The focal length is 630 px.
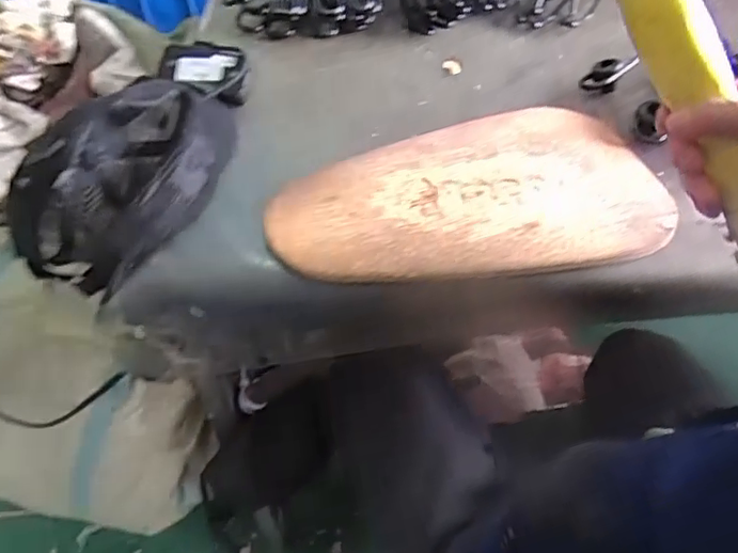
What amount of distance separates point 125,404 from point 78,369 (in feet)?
0.22

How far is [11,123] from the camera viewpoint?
863mm

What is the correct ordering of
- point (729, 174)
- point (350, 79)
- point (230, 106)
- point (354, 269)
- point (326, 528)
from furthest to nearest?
point (326, 528)
point (350, 79)
point (230, 106)
point (354, 269)
point (729, 174)

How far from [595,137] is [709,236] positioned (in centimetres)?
14.7

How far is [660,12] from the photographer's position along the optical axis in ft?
1.45

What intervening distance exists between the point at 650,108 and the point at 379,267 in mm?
336

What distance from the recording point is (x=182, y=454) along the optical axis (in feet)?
2.70

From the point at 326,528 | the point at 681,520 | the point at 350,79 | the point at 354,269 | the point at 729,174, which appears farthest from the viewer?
the point at 326,528

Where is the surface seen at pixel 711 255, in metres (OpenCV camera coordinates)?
(0.294, -0.018, 0.538)

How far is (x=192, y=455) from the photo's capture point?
0.85m

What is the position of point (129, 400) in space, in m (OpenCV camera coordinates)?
(-0.270, 0.141, 0.715)

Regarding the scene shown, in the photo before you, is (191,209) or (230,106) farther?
(230,106)

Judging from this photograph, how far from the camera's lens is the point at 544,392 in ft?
4.09

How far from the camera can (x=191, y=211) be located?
55.6cm

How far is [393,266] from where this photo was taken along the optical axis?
516 mm

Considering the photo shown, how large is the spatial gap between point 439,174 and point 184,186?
9.16 inches

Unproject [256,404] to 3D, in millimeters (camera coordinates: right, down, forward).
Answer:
(-125, 142, 705)

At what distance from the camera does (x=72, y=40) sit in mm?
917

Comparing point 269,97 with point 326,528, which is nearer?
point 269,97

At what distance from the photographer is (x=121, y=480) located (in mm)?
799

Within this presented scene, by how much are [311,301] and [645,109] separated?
0.39 m

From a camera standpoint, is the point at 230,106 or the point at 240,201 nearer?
the point at 240,201

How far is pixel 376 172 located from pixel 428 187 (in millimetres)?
52
